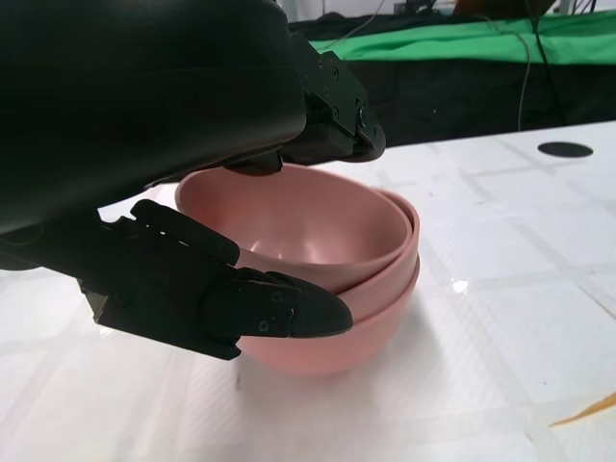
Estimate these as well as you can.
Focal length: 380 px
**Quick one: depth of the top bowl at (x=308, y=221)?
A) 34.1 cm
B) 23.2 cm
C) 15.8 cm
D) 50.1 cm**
B) 23.2 cm

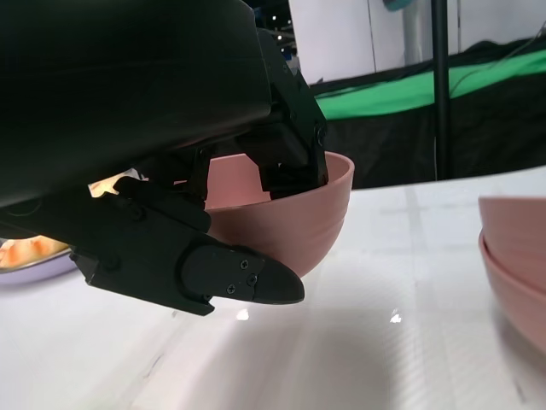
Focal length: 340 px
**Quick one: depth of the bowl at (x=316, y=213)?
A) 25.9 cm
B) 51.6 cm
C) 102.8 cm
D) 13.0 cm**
D) 13.0 cm

